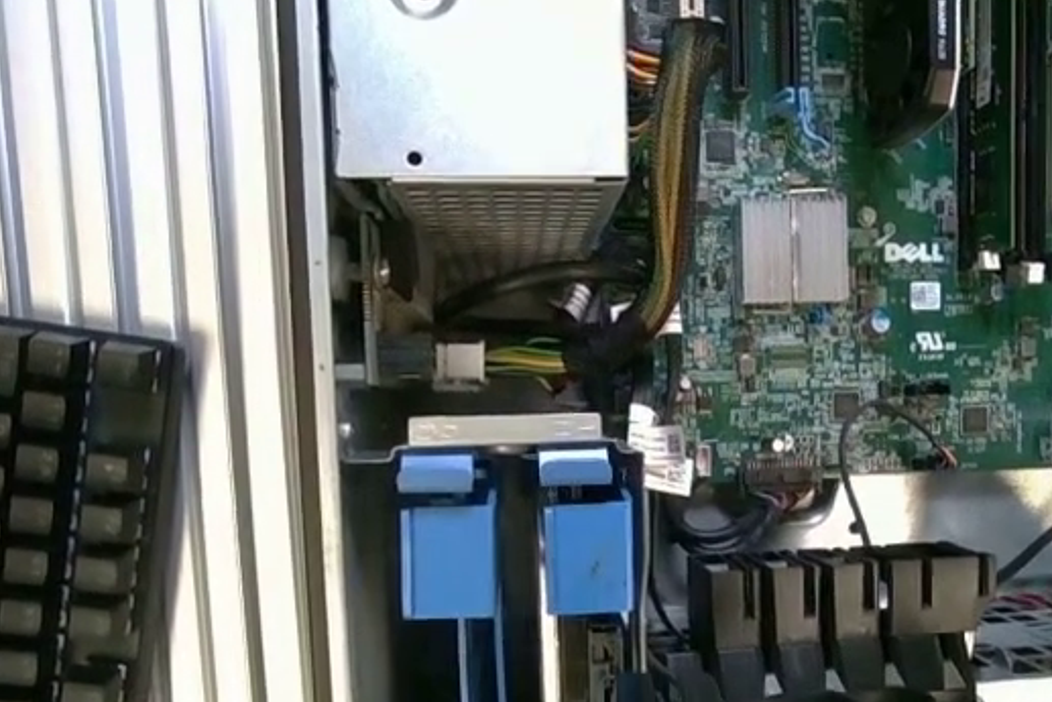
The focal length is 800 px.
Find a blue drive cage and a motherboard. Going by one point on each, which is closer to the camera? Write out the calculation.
Blue drive cage: at (473, 505), depth ≈ 18.7 cm
Motherboard: at (1006, 263), depth ≈ 32.2 cm
Comparison: 18.7 < 32.2
Closer: blue drive cage
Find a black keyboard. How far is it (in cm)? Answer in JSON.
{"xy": [66, 414], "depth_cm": 29.4}
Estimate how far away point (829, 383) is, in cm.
33.7
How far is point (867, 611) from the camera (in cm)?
26.6
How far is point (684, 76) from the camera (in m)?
0.239
